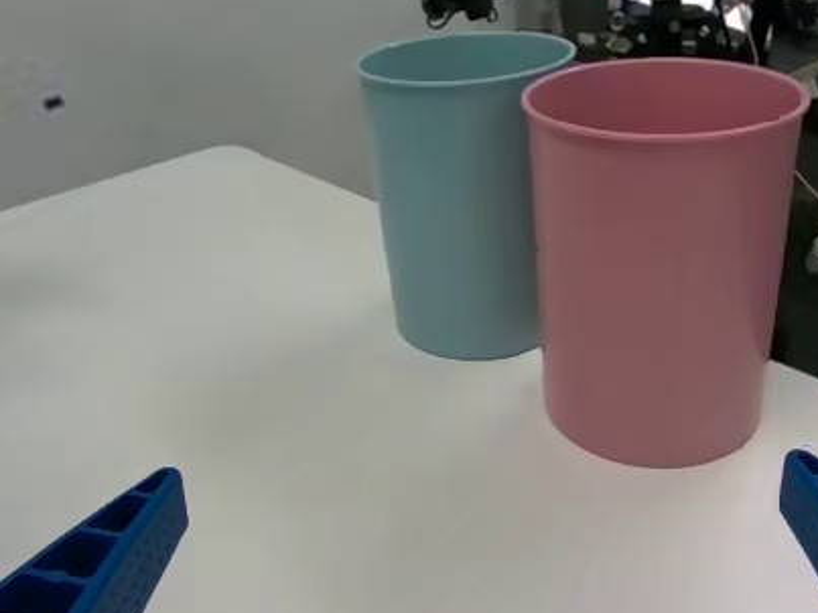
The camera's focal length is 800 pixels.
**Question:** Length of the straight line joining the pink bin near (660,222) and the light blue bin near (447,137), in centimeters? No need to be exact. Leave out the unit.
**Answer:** 18

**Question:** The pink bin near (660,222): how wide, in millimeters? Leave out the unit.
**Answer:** 142

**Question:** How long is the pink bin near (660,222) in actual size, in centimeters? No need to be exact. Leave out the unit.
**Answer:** 27

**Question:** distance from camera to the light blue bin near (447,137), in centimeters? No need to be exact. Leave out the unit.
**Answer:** 54

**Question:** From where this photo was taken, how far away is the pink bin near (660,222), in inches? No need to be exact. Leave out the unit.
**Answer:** 17

